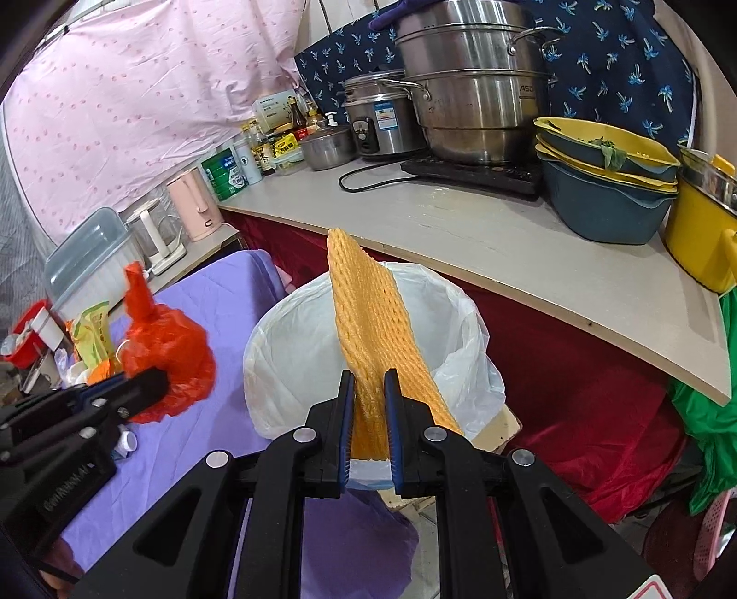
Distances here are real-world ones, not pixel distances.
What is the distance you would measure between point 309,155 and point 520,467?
0.92 meters

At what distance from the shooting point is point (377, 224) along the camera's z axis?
1.413 ft

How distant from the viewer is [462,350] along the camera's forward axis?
237mm

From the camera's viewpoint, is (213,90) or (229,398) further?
(213,90)

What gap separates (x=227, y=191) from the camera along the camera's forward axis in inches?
35.83

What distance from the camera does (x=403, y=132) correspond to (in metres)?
0.63

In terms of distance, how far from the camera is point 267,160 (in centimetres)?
96.7

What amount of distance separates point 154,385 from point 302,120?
3.936 ft

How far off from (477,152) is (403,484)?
50.3 cm

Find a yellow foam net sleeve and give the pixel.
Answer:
(369, 314)

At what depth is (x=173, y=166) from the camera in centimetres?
79.9

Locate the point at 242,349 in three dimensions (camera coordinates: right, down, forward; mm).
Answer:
(-172, 54, 355)

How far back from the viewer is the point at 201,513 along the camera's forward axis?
0.04 m

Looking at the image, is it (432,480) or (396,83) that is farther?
(396,83)

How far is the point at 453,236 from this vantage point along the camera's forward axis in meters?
0.36

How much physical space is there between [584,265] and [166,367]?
39.4cm

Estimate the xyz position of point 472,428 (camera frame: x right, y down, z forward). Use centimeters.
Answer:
(8.6, 9.9, 21.5)

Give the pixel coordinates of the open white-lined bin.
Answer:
(294, 349)

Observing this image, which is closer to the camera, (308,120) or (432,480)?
(432,480)
